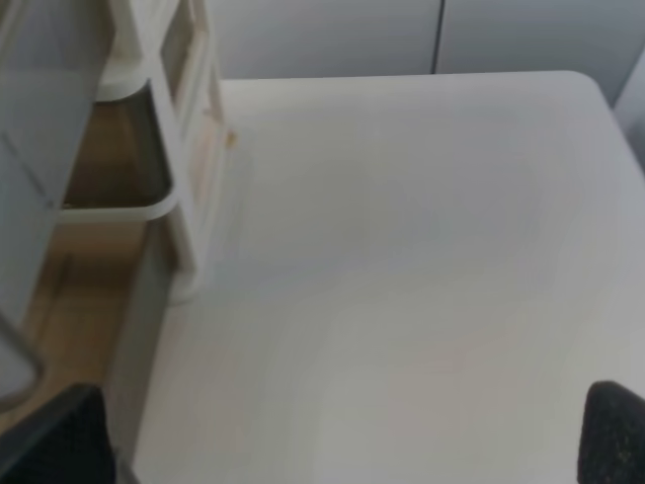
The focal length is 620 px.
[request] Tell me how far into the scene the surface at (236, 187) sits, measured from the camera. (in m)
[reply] 0.542 metres
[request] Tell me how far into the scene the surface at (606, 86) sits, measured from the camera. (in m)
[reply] 0.760 metres
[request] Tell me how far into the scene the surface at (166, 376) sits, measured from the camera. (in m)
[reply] 0.424 metres
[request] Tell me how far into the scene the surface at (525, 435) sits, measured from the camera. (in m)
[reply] 0.403 metres
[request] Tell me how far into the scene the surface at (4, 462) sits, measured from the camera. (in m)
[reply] 0.089 metres
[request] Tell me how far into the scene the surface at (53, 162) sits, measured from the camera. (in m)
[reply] 0.278 metres
